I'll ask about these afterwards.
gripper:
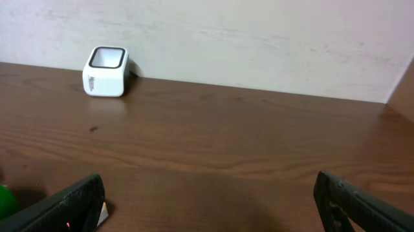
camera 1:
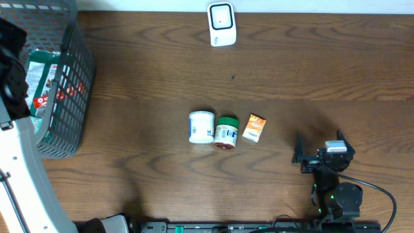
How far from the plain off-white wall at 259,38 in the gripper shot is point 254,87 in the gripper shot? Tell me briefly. About 13.5 centimetres.
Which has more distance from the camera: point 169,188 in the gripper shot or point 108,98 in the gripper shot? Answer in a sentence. I'd go with point 108,98 in the gripper shot.
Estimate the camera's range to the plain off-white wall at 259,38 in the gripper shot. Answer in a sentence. I'd say 54.1 centimetres.
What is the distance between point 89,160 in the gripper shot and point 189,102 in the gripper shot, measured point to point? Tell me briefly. About 25.4 centimetres, straight-line.
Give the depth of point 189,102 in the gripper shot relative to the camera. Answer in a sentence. Its depth is about 50.3 centimetres.
